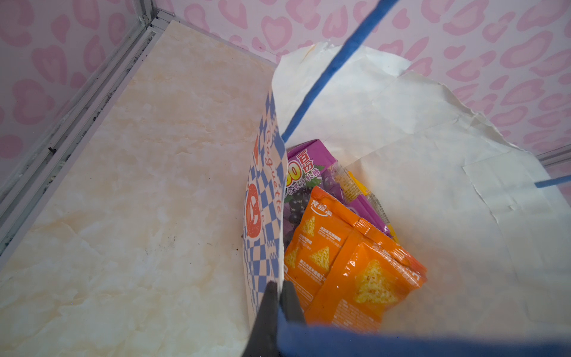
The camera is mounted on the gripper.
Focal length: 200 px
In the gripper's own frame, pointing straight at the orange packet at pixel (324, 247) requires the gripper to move down.
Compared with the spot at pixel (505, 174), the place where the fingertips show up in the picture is lower.
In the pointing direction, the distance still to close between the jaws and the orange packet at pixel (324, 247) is 10.7 centimeters.
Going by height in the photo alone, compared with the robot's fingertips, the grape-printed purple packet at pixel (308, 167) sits higher.
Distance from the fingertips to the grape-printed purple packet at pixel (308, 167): 19.1 centimeters.
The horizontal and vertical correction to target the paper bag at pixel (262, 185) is 0.9 centimeters left and 2.8 centimeters up.
